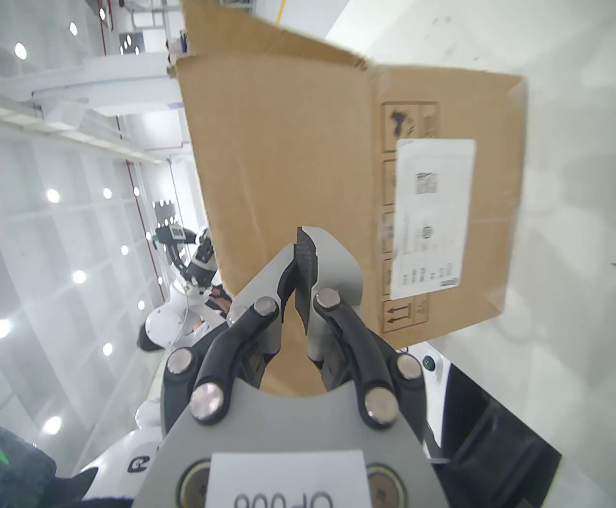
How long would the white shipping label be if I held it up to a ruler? roughly 130 mm
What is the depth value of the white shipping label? roughly 187 mm
